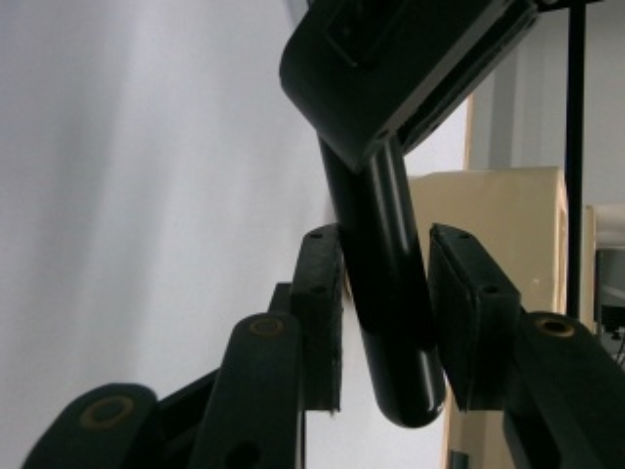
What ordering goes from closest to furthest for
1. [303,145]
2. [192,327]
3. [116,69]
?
[116,69] → [192,327] → [303,145]

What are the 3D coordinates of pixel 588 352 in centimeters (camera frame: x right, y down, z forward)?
(4.0, 1.7, 5.8)

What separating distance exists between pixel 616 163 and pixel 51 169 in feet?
4.992

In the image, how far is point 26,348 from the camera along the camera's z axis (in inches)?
4.46

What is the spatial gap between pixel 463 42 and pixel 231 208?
0.399 feet

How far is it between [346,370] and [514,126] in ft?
4.797

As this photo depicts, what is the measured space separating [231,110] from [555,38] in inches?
66.28

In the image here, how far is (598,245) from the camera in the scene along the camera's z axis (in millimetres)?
1751

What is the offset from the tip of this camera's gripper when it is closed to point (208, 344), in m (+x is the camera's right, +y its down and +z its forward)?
(-0.058, 0.035, 0.051)

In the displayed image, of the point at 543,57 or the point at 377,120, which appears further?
the point at 543,57

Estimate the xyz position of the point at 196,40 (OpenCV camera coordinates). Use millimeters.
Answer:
(-41, -69, 154)

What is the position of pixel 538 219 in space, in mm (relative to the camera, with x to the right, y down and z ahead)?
(101, -7, 182)

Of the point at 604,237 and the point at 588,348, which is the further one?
the point at 604,237

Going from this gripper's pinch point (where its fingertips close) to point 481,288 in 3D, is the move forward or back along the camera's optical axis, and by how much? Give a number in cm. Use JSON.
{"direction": "back", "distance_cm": 4.3}

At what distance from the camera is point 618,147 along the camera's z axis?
123.9 centimetres

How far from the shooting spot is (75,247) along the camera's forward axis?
12.3 cm

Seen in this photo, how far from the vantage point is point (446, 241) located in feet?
0.278

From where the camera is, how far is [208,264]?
0.161 metres

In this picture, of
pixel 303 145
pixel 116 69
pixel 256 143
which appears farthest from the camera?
pixel 303 145

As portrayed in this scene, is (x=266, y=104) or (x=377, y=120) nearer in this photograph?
(x=377, y=120)

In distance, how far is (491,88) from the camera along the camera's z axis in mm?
1527

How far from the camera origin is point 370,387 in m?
0.272

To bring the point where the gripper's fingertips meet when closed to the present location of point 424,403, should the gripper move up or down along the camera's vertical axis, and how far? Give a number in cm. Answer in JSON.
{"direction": "down", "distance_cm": 2.7}

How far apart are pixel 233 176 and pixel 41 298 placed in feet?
0.254

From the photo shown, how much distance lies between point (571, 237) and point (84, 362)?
1.152 m

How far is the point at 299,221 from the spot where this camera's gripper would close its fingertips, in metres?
0.099

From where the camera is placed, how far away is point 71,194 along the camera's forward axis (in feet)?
0.398
